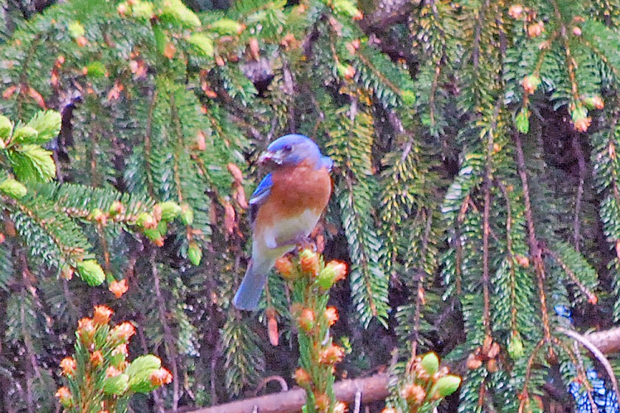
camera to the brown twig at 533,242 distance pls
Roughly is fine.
The depth is 95 cm.

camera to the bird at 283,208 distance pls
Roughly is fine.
The depth is 107 cm.

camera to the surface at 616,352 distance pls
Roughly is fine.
The depth is 98 cm.

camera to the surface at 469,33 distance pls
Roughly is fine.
The depth is 95 cm.

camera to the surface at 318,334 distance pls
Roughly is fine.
The depth is 67 cm.

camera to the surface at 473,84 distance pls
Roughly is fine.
The depth is 95 cm.

